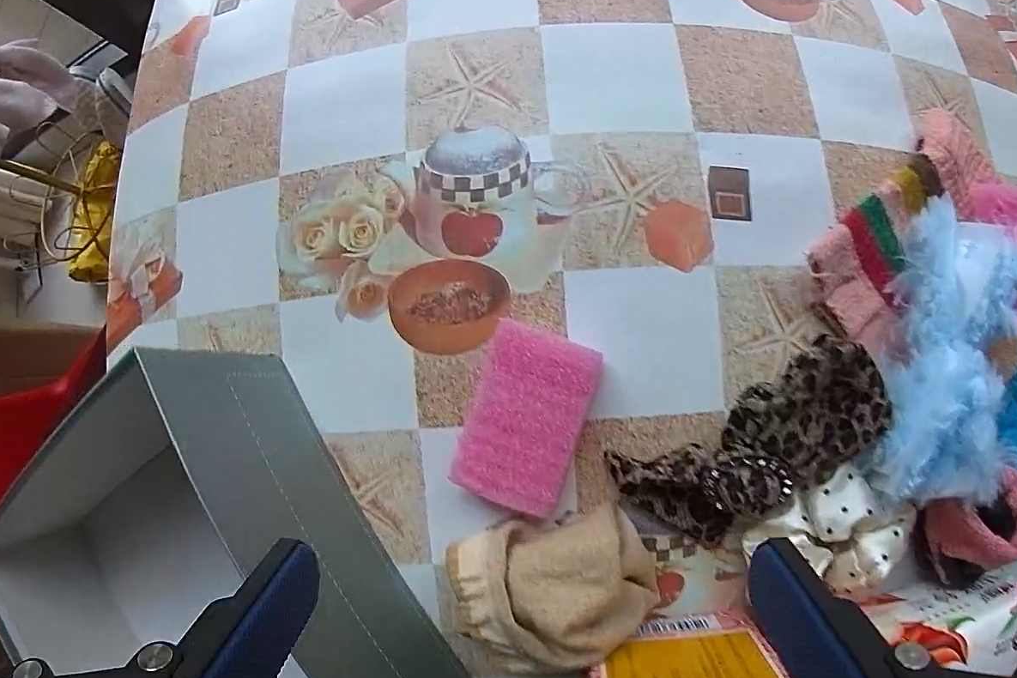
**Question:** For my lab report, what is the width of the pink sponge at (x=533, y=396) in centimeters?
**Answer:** approximately 4.3 centimeters

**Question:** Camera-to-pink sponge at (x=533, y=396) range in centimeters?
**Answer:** approximately 20.1 centimeters

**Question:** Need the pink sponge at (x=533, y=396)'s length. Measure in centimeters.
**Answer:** approximately 6.9 centimeters

